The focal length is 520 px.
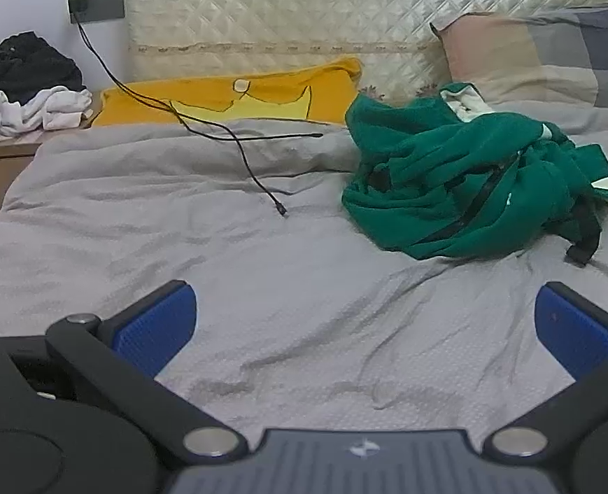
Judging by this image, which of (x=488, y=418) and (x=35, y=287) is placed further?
(x=35, y=287)

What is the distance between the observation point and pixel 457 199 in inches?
27.76

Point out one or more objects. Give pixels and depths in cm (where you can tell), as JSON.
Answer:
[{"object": "checked pillow", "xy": [556, 68], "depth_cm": 124.0}, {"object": "black cable", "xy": [234, 138]}, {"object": "crumpled green garment", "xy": [466, 179], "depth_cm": 69.5}, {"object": "yellow pillow", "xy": [227, 99], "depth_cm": 123.7}, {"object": "grey bed cover", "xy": [298, 285], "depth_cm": 66.7}]

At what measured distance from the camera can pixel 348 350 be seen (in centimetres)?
55.0

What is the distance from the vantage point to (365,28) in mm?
1363

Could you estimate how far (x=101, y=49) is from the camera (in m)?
1.439

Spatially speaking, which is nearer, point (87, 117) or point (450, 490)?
point (450, 490)

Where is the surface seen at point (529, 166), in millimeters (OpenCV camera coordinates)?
(317, -109, 688)

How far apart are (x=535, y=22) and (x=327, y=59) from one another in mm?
602

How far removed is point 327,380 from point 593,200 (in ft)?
1.705

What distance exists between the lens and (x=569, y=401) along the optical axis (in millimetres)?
69

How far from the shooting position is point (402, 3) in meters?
1.332

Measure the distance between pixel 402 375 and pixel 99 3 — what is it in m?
1.405

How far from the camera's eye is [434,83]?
143.4 centimetres

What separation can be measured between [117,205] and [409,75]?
95.0cm

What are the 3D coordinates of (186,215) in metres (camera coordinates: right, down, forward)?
(-0.185, -0.046, 0.814)

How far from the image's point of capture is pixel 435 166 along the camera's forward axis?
27.99 inches

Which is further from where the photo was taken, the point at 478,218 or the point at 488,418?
the point at 478,218
